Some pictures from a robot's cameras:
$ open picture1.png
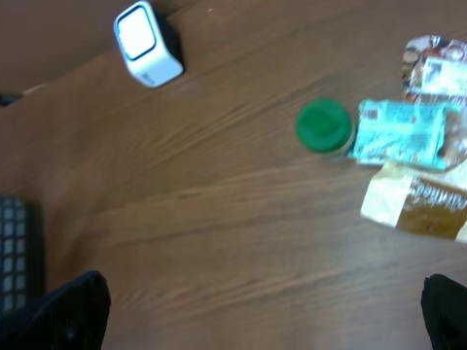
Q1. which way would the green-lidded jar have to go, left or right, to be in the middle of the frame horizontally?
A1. left

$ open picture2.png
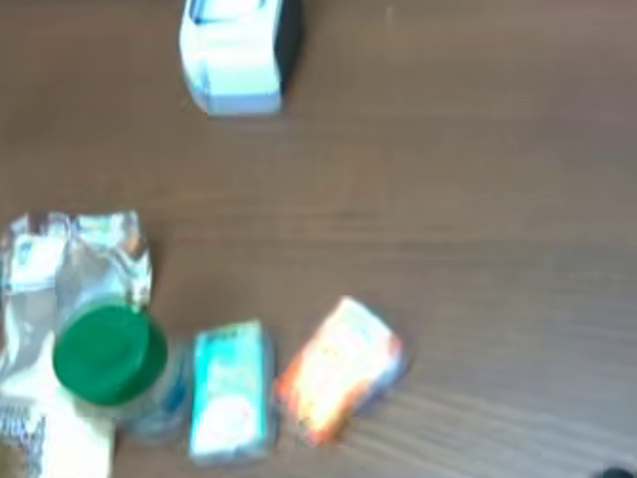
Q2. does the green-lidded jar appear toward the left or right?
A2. left

